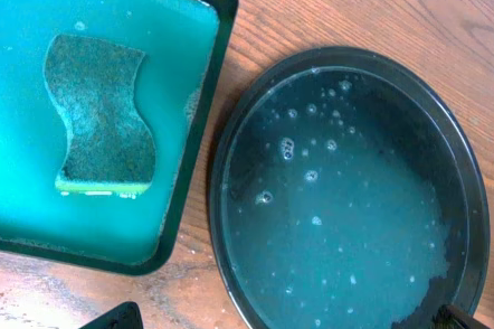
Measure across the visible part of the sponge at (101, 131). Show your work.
Real size ≈ 12.0 cm
Opposite edges: (92, 37), (108, 194)
Size in the image = √((108 − 92)² + (194 − 37)²) = 158 px
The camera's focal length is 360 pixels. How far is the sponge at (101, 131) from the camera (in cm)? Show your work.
Depth = focal length × real size ÷ size in the image = 360 × 12.0 ÷ 158 = 27.3 cm
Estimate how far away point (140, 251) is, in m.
0.288
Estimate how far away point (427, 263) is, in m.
0.426
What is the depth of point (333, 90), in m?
0.400
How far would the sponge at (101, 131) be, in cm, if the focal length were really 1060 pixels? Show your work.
Depth = focal length × real size ÷ size in the image = 1060 × 12.0 ÷ 158 = 80.5 cm
